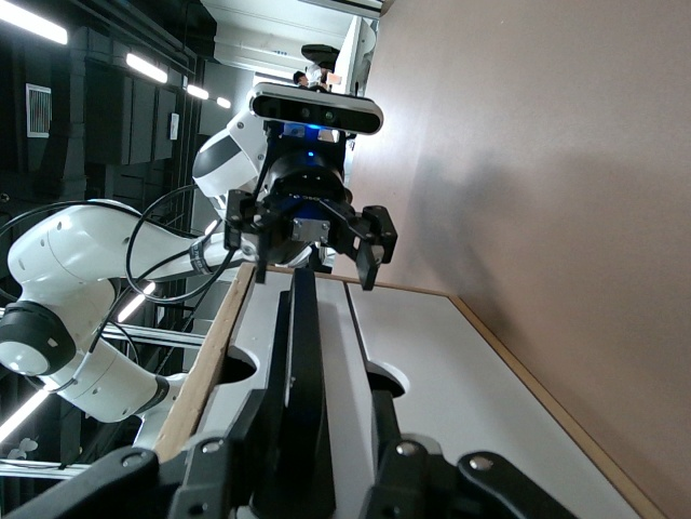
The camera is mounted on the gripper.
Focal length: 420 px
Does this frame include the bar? Yes
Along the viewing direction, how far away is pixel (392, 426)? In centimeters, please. 13.0
